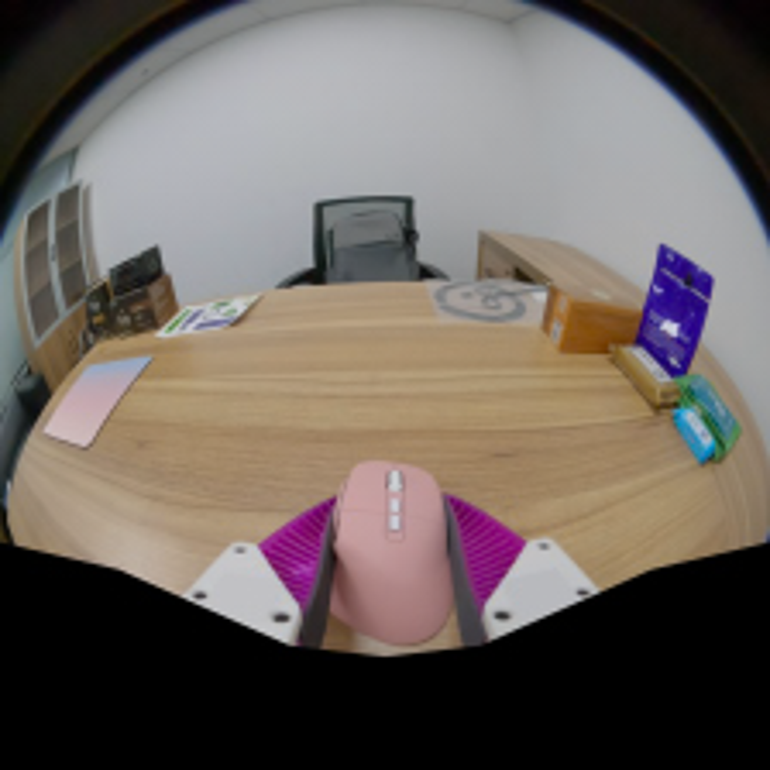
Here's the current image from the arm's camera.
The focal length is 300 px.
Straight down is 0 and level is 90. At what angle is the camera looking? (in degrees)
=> approximately 52 degrees
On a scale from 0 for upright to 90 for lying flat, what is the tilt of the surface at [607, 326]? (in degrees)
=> approximately 4 degrees
